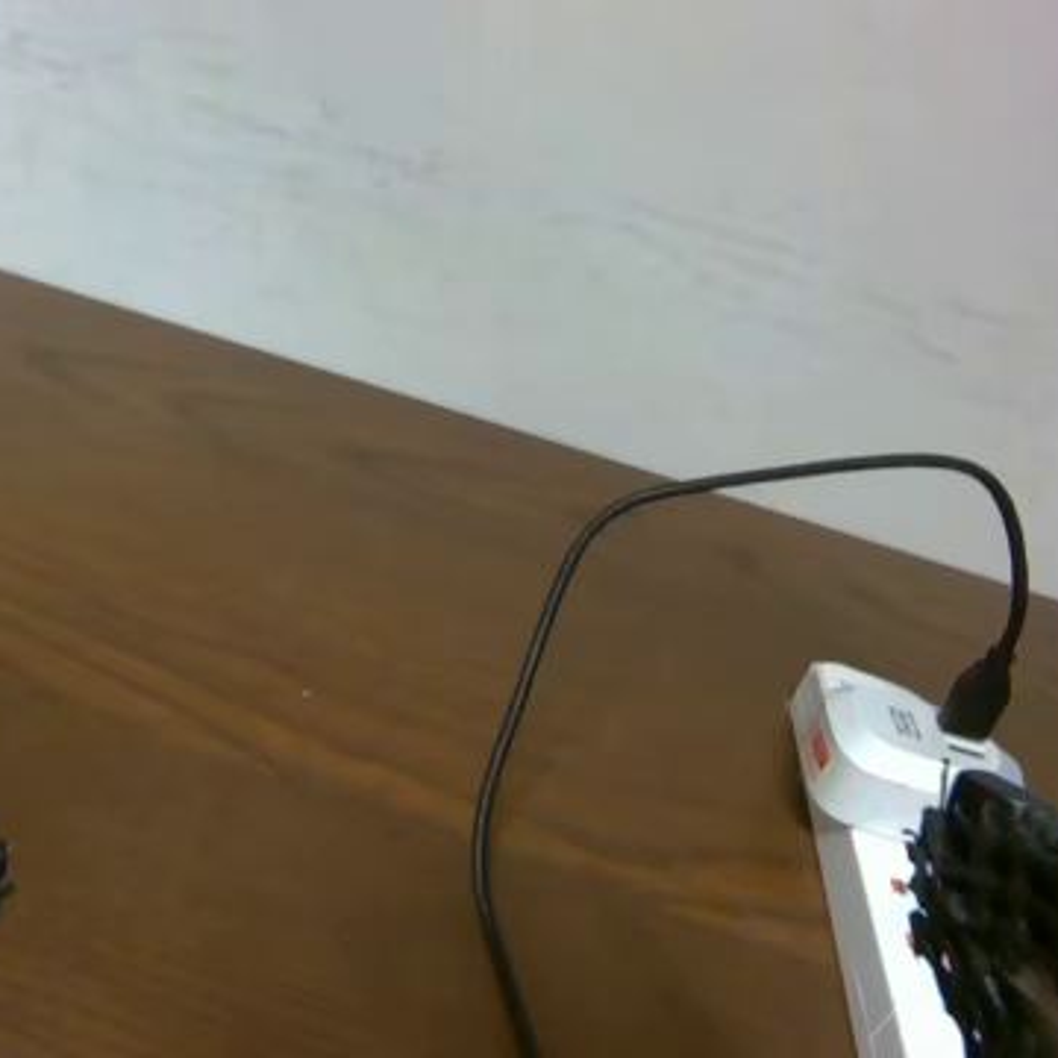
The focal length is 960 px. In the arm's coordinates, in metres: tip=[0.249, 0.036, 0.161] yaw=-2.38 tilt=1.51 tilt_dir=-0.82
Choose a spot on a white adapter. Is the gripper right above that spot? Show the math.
White adapter: at (877, 753)
Going straight down, the gripper lands: below the image
Error right in the image ≈ 0.177 m
Error up in the image ≈ 0.185 m
Image right, in the arm's axes = (cos(yaw), sin(yaw)) = (cos(-2.38), sin(-2.38)) = (-0.724, -0.690)
Image up, in the arm's axes = (-sin(yaw), cos(yaw)) = (0.690, -0.724)
Move = error right * image right + error up * image up = 0.177 * (-0.724, -0.690) + 0.185 * (0.690, -0.724) = (0.000, -0.256) m
New position = tip + move = (0.249, 0.036) + (0.000, -0.256) = (0.249, -0.220) m
Length of the move = sqrt(0.000^2 + (-0.256)^2) = 0.256 m
Lined up (within 0.02 m)? 0.256 >= 0.02, so no
